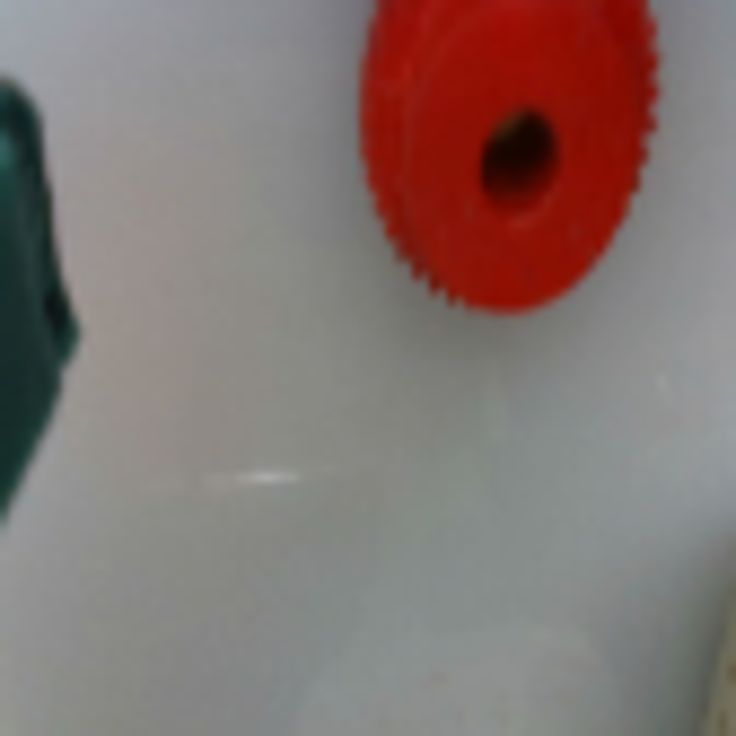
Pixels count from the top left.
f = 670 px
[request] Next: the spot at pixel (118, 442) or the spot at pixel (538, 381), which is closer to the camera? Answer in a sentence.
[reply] For the spot at pixel (118, 442) versus the spot at pixel (538, 381), closer to the camera is the spot at pixel (118, 442).
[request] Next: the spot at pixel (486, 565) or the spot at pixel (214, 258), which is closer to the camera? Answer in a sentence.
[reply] For the spot at pixel (486, 565) versus the spot at pixel (214, 258), closer to the camera is the spot at pixel (214, 258).
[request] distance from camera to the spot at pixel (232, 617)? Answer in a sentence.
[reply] The distance between the camera and the spot at pixel (232, 617) comes out to 268 millimetres.
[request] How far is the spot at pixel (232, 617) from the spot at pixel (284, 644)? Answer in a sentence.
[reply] The 3D distance between the spot at pixel (232, 617) and the spot at pixel (284, 644) comes to 31 millimetres.
